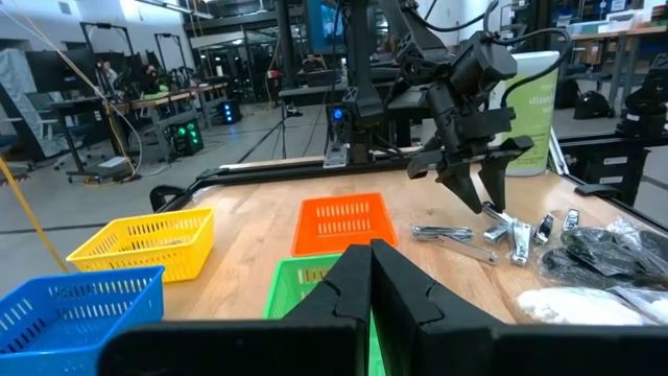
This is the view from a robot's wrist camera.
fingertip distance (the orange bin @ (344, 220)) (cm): 37.9
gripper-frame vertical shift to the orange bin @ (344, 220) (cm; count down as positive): 15.0
